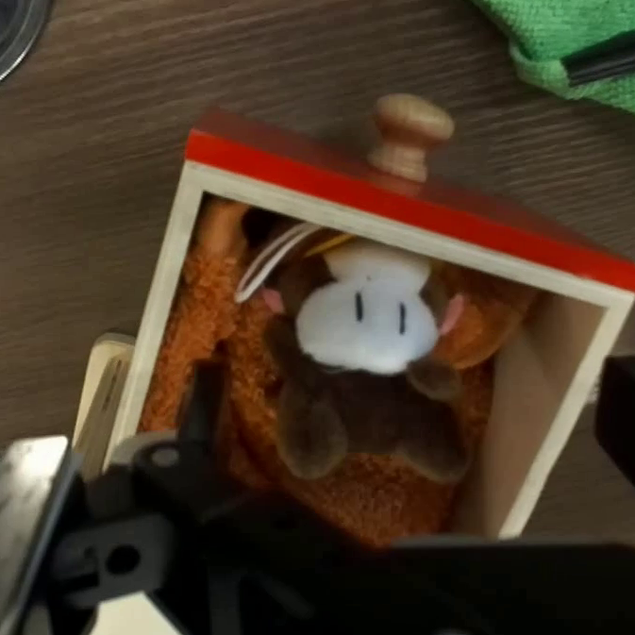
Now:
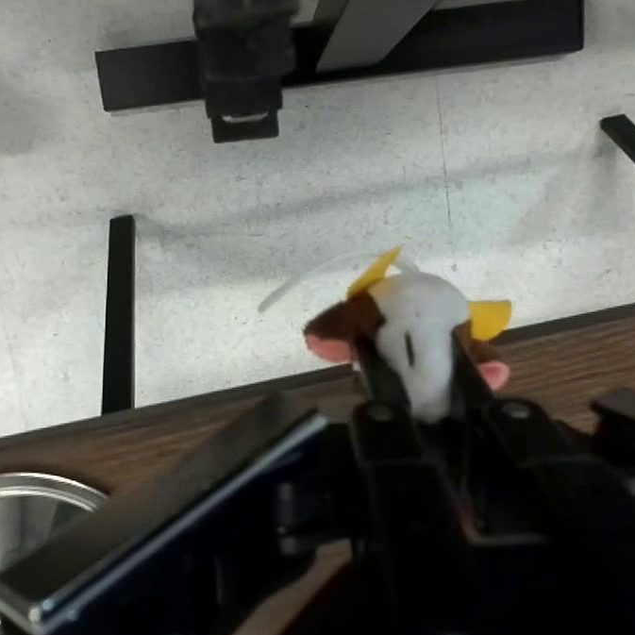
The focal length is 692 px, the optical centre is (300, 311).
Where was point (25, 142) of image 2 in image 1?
out of view
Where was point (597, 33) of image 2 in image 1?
out of view
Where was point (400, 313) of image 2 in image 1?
moved
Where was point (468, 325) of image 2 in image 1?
moved
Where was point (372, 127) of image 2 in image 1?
out of view
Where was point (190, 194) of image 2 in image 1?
out of view
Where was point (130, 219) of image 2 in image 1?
out of view
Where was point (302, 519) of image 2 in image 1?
on the gripper
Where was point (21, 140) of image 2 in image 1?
out of view
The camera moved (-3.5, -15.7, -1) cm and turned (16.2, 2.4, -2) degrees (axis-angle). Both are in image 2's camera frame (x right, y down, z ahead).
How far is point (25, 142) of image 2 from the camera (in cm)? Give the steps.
In image 1: out of view, so can't triangulate
Depth by eye ≈ 92.6 cm
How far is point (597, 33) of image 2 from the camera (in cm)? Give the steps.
In image 1: out of view, so can't triangulate
Depth by eye ≈ 92.6 cm
